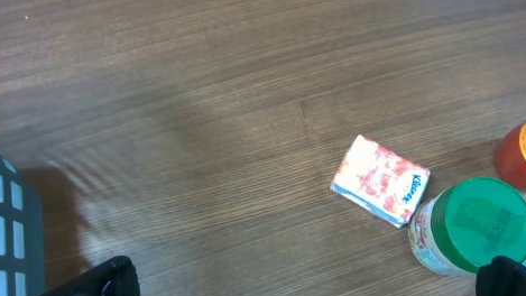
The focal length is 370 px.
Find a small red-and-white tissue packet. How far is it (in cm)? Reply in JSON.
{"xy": [378, 179], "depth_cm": 31.5}
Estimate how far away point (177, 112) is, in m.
0.35
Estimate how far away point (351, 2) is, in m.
0.42
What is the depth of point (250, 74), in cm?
37.5
